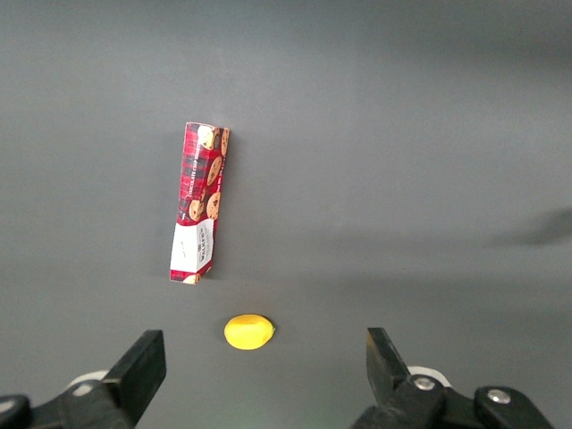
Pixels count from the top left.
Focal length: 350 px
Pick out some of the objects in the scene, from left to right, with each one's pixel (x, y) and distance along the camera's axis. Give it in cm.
- red cookie box: [205, 146]; 46.5 cm
- yellow lemon: [243, 332]; 57.1 cm

